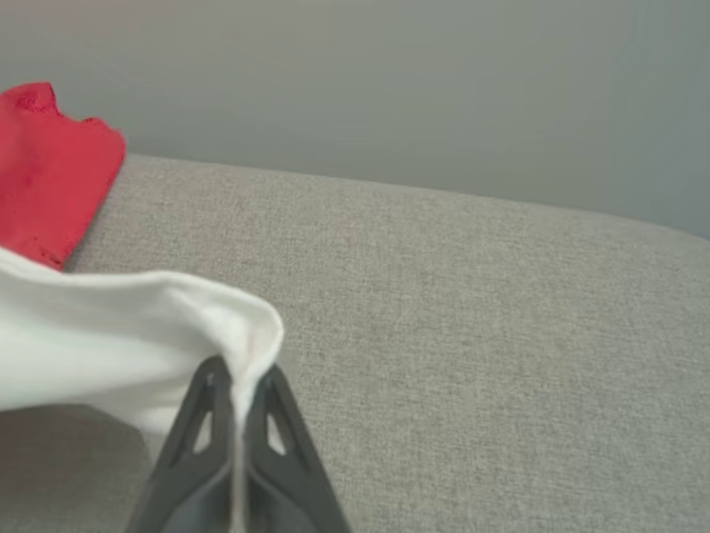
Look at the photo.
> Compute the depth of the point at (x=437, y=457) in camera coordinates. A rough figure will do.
0.22 m
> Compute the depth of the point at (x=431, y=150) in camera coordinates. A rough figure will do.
0.53 m
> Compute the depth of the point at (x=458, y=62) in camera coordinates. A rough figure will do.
0.48 m
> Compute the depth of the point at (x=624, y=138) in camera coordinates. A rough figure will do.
0.53 m
